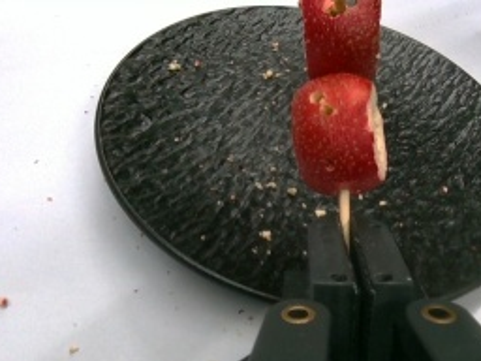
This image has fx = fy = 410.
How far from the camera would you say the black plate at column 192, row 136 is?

Approx. 190 mm

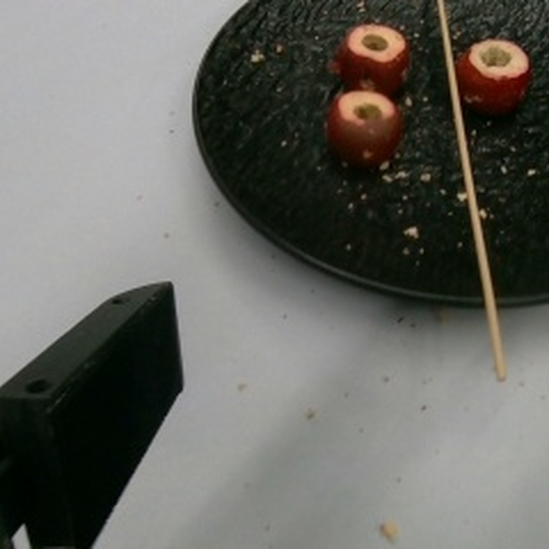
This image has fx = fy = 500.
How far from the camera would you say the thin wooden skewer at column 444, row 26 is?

Approx. 235 mm

